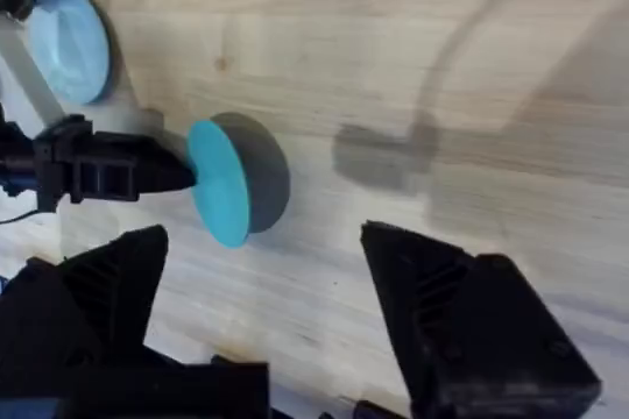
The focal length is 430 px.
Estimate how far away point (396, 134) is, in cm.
30.8
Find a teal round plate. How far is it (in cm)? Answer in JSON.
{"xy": [221, 187], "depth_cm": 36.4}
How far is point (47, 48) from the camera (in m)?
0.457
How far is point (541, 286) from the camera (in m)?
0.292
